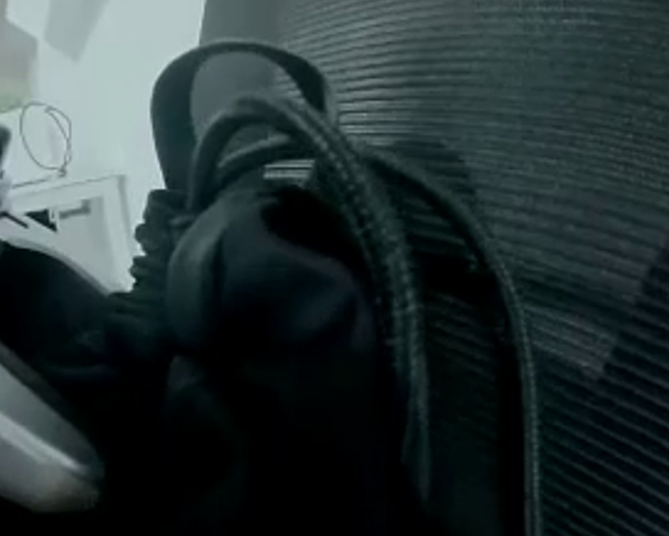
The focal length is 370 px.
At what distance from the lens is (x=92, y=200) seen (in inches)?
41.48

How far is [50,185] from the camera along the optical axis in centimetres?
98.7

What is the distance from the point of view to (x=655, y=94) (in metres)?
0.089

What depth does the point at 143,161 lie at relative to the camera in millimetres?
940

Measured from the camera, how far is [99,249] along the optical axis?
107.2 centimetres

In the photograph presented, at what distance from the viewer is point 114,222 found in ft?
3.606

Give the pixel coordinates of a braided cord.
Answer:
[404,276]

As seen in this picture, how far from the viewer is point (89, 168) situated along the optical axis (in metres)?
1.282
